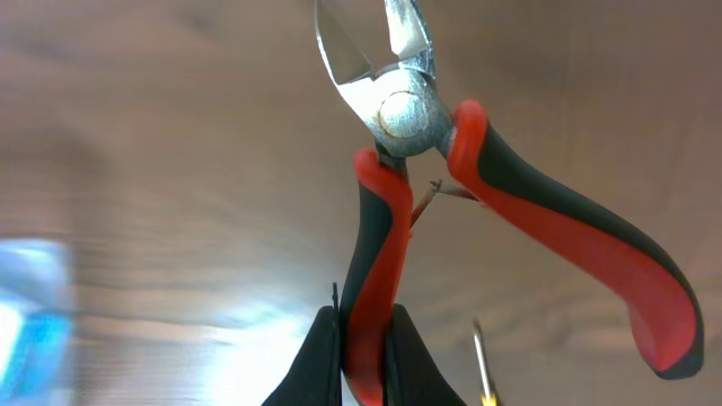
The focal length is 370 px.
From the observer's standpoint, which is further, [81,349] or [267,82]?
[81,349]

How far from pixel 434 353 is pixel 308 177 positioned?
0.166 metres

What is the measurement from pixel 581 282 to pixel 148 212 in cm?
33.9

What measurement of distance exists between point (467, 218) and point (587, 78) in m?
0.131

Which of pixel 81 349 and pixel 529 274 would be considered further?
pixel 81 349

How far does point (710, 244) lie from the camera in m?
0.261

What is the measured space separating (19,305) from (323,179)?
0.279 meters

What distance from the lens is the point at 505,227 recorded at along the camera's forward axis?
0.890 ft

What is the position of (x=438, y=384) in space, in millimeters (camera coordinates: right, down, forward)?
(14, 31, 61)

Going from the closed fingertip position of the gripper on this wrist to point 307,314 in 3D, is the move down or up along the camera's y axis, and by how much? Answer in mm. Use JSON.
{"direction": "down", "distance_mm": 53}

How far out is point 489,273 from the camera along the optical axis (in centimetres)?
27.4

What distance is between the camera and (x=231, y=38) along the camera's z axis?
280mm

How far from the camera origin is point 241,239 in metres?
0.288

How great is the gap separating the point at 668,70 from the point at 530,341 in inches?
8.58

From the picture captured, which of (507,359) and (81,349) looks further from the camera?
(81,349)

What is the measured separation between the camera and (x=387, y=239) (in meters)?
0.089

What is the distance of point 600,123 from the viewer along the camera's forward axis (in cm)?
26.2

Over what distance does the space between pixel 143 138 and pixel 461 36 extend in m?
0.257

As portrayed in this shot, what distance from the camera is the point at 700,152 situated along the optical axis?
258mm

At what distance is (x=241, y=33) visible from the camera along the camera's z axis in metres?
0.279

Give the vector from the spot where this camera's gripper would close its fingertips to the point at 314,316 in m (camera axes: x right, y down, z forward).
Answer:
(-0.034, 0.055, 0.192)

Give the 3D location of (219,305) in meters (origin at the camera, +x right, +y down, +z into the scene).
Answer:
(-0.111, 0.083, 0.292)

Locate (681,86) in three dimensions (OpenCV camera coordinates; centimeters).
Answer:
(22.9, -8.1, 25.6)

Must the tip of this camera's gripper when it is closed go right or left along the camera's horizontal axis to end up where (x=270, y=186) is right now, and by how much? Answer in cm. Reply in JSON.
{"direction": "left", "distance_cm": 6.7}

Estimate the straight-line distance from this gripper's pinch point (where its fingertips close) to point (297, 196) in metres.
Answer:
0.197
